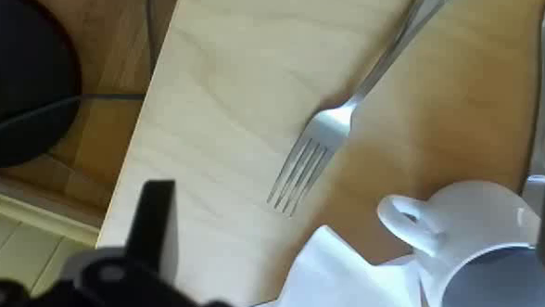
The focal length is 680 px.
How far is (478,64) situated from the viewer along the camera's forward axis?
1.411 feet

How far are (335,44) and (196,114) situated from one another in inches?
3.99

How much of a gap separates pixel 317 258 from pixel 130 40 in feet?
2.678

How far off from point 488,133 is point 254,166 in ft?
0.506

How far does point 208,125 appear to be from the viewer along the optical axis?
451 millimetres

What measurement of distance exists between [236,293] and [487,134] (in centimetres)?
20.7

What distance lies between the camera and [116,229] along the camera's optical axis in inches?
18.88

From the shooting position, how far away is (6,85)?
1.195 m

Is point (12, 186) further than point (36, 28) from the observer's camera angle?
Yes

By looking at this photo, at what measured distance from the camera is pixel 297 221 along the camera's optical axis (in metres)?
0.474

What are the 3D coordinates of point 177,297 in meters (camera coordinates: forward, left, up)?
(0.109, 0.015, -0.023)

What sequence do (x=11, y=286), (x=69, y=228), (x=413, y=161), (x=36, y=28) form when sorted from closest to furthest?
(x=11, y=286)
(x=413, y=161)
(x=36, y=28)
(x=69, y=228)

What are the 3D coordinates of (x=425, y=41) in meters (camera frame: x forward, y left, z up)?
(0.425, -0.095, 0.070)

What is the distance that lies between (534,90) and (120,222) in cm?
28.9

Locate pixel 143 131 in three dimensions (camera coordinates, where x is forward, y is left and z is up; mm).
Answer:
(455, 88, 15)

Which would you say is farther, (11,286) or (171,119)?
(171,119)

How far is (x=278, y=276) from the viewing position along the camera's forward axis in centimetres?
49.2

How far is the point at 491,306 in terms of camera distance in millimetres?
442

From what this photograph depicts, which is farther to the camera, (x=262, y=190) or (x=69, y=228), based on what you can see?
(x=69, y=228)

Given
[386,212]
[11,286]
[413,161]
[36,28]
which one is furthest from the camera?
[36,28]

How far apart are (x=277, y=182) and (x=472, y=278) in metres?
0.144

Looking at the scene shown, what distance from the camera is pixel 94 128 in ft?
4.160

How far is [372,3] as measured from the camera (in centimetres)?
41.6
